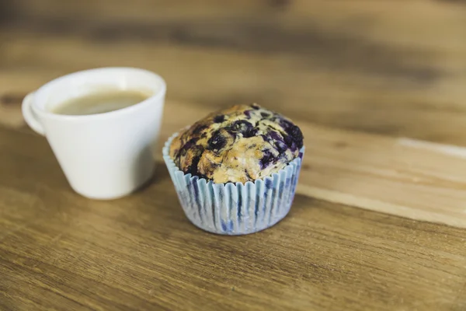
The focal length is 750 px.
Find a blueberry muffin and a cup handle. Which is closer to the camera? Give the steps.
Blueberry muffin: pixel (238, 145), depth: about 37.9 cm
Cup handle: pixel (31, 114), depth: about 43.2 cm
Depths: 37.9 < 43.2
Closer to the camera: blueberry muffin
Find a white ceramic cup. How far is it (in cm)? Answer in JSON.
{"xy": [100, 136], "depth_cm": 40.3}
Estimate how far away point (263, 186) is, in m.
0.376
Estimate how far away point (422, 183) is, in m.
0.431
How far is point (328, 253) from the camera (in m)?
0.382
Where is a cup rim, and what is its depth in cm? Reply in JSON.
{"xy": [98, 115], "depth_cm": 39.6}
